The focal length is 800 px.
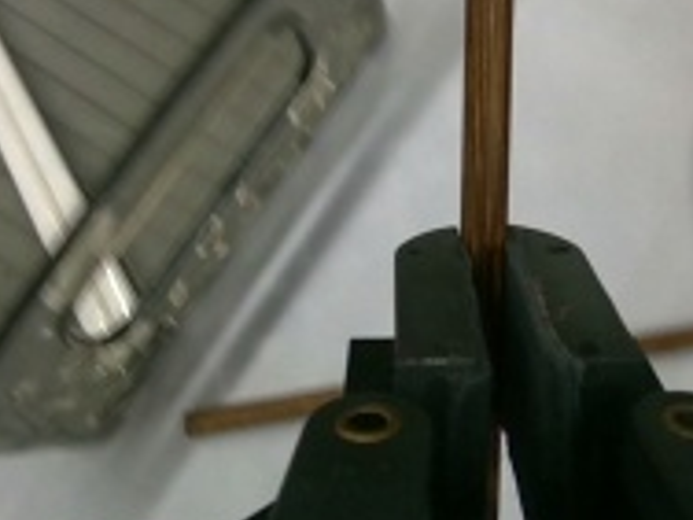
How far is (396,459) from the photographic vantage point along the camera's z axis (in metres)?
0.064

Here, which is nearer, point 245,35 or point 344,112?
point 245,35

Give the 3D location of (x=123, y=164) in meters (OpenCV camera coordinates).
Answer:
(-0.041, -0.018, 0.153)

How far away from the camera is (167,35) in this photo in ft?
0.790

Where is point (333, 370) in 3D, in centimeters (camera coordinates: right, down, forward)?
(-0.3, 2.9, 21.6)

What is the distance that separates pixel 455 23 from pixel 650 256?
0.087m

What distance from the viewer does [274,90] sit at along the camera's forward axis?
18.8 cm

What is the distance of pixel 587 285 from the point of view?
0.083 metres

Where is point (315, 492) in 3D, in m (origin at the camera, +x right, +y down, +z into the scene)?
(-0.002, 0.017, 0.061)

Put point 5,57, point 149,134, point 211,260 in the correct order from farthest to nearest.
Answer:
point 5,57 > point 211,260 > point 149,134

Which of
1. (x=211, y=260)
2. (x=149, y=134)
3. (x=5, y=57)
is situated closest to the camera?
(x=149, y=134)

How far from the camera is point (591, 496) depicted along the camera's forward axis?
0.240 feet

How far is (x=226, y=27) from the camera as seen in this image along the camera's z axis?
15.5 cm

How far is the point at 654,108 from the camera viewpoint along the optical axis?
0.712 ft

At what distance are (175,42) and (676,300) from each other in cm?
16.1

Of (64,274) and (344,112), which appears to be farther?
(344,112)

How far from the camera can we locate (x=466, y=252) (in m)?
0.091

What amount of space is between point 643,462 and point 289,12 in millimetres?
132

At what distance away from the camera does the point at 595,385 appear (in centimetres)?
7.1

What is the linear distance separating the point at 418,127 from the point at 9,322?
0.398 ft

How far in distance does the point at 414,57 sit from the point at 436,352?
17.2cm

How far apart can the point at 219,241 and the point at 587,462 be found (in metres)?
0.153

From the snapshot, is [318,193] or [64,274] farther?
[318,193]
